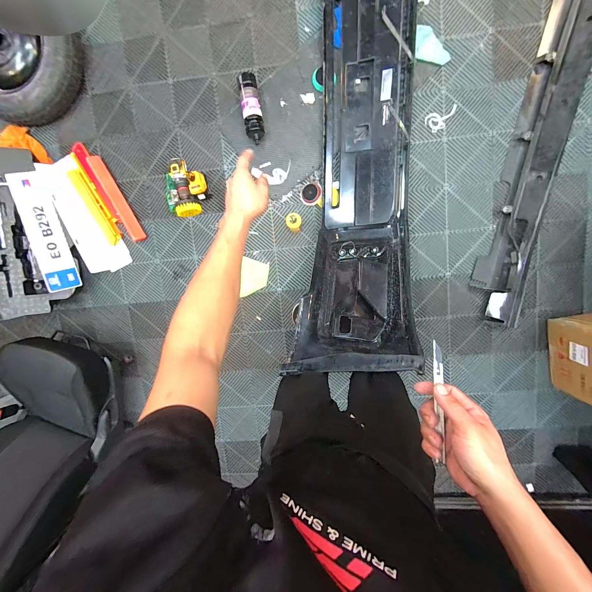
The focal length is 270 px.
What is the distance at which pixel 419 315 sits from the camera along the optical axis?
48.21 inches

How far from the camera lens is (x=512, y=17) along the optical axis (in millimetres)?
1068

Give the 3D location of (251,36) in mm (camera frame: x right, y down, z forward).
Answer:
(-195, -1137, 1162)

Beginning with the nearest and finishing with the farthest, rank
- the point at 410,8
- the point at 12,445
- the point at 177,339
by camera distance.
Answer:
the point at 177,339
the point at 410,8
the point at 12,445

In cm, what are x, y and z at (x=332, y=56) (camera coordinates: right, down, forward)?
(15.0, -100.0, 110.9)

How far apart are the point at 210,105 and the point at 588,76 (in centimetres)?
152.3

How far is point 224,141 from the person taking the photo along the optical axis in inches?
46.47

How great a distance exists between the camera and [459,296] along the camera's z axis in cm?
120.2

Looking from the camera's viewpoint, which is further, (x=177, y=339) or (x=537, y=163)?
(x=537, y=163)

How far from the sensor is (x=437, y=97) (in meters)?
1.104

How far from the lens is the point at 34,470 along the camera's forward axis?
47.12 inches

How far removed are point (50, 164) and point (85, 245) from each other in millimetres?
385

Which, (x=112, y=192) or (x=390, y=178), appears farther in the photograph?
(x=112, y=192)

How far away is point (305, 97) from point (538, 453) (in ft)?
6.343

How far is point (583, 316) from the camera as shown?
1172mm

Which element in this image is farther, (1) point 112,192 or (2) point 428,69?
(1) point 112,192

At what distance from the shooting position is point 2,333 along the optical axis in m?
1.335

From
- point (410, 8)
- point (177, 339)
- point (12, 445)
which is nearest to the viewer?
point (177, 339)

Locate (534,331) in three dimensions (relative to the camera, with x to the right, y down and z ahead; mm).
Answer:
(1060, 157, 1181)

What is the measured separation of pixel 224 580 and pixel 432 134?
1.436 m

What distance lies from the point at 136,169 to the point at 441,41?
141.9 cm

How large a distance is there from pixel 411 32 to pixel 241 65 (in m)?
0.702

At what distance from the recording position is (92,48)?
1.202m
